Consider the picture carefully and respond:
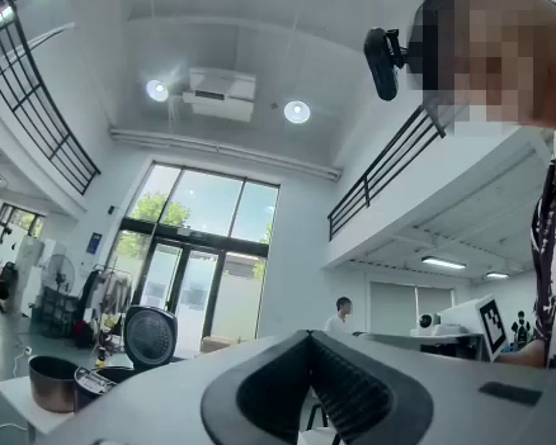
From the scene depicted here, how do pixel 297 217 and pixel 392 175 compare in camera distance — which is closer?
pixel 392 175

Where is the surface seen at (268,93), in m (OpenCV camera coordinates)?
(-0.287, -3.044, 4.118)

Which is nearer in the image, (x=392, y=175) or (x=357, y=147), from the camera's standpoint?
(x=392, y=175)

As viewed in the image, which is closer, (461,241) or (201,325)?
(461,241)

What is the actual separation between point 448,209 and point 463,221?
1.463 ft

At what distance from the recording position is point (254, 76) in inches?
132.22

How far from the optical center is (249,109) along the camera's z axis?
3932mm

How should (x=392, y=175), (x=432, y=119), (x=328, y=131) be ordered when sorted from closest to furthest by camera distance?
(x=432, y=119) → (x=392, y=175) → (x=328, y=131)

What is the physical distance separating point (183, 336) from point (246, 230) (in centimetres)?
257.9

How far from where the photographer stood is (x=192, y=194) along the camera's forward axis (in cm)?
456.3

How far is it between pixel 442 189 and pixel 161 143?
220.26 inches

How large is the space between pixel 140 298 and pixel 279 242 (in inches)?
123.30

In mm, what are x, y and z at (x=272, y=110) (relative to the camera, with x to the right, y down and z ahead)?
(-194, -2805, 4519)

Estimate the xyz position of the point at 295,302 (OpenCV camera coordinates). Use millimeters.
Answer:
(313, 1567, 3553)

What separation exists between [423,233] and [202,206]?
14.657 feet

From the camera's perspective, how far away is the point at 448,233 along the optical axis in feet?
7.395

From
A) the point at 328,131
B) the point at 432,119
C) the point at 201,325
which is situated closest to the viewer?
the point at 432,119

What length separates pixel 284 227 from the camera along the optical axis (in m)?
4.255

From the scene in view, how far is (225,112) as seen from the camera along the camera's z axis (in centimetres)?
403.6

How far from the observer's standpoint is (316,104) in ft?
13.666

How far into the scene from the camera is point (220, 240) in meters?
4.096

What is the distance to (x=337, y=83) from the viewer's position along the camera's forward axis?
362.4 centimetres

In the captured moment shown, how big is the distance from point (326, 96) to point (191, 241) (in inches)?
174.17
